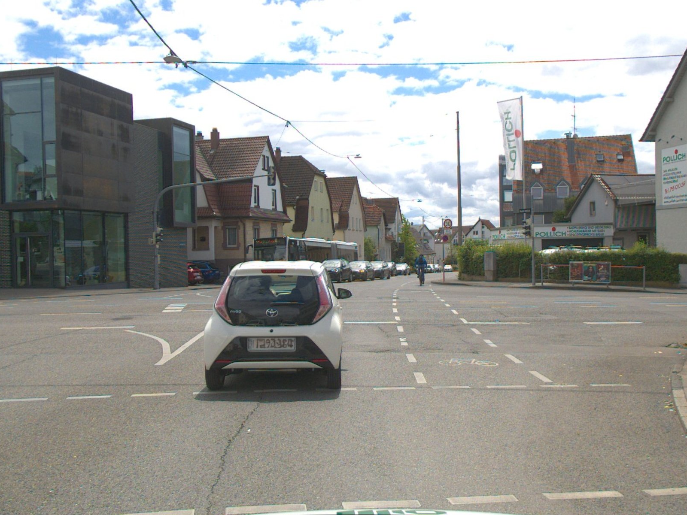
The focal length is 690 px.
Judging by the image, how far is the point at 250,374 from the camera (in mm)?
7820

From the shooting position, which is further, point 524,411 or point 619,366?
point 619,366

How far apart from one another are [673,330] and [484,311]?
5.03m

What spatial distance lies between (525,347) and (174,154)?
33.2m

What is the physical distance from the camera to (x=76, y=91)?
108 feet

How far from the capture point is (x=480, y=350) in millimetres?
11972

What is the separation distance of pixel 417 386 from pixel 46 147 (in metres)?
28.6

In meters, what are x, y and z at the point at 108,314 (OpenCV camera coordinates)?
(-6.09, 1.42, 18.12)

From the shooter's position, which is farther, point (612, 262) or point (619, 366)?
point (612, 262)

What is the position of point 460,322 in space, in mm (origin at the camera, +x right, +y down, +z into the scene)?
(2824, 1484, 16679)

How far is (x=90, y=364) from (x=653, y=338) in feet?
35.0

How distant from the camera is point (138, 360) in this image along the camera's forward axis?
425 inches

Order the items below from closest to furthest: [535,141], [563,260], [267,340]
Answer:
[267,340] → [563,260] → [535,141]

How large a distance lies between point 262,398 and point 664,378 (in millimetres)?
5372

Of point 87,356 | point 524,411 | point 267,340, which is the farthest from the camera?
point 87,356

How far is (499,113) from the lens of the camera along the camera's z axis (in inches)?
1739

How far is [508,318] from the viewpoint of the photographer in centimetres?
1754

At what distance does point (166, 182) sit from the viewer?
4176 centimetres

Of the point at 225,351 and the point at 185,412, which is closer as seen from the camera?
the point at 185,412

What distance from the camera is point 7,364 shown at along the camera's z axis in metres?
10.5

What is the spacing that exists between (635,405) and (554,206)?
64273mm

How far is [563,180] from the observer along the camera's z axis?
68.9m

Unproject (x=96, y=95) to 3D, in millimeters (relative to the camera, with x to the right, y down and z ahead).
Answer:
(-12237, -7664, 34568)
